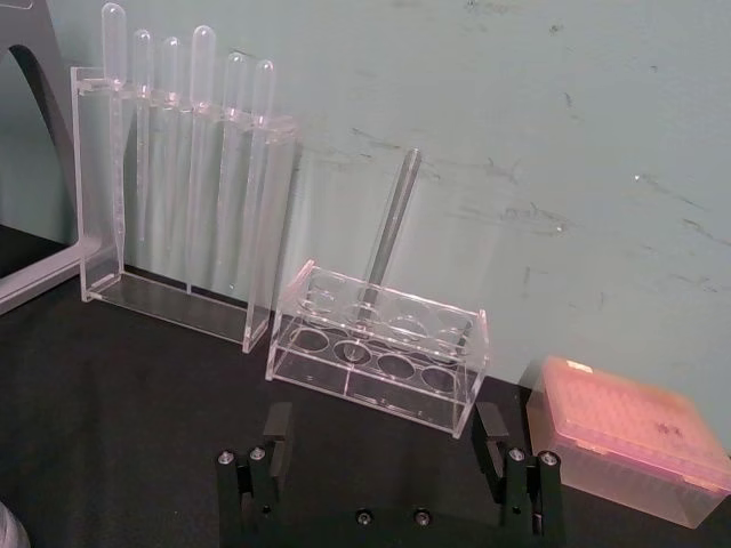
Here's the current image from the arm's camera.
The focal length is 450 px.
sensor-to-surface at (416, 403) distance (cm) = 35.8
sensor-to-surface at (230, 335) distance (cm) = 38.3
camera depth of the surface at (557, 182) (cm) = 33.8
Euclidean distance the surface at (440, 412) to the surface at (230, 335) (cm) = 18.6
